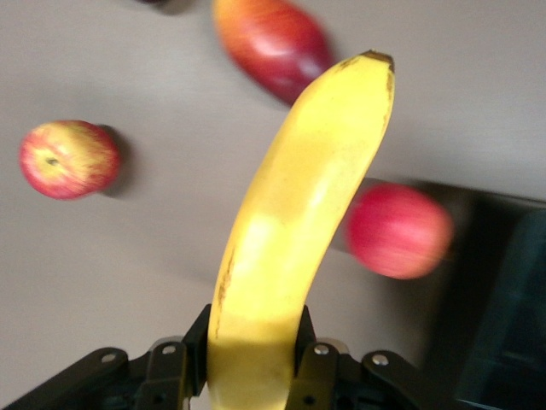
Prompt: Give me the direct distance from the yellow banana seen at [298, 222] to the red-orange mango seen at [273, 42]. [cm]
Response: 18.6

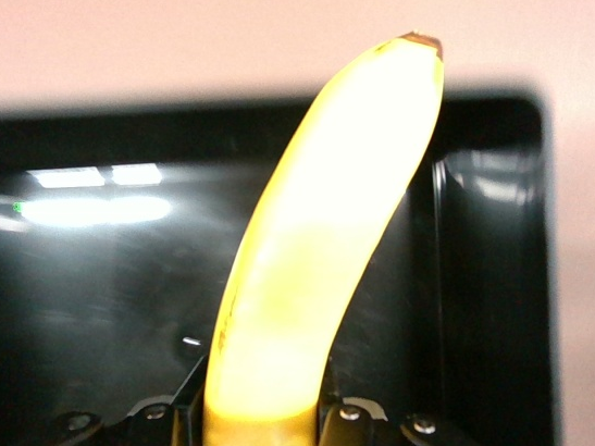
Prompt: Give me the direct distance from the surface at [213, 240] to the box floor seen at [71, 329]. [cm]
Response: 10.4

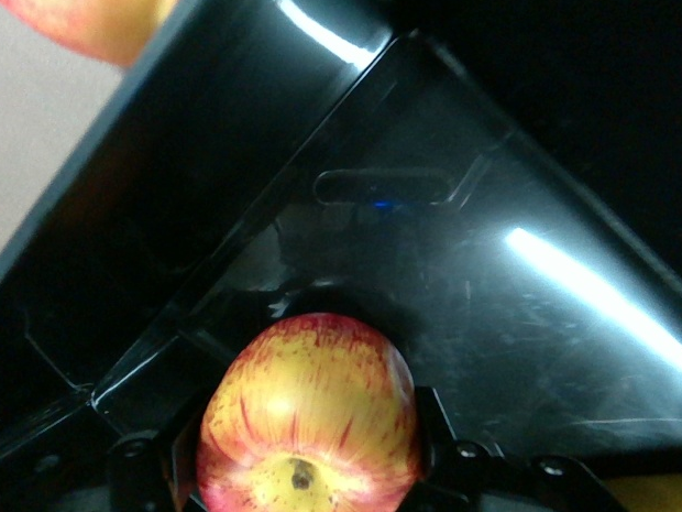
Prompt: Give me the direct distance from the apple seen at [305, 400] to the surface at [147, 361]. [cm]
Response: 11.1

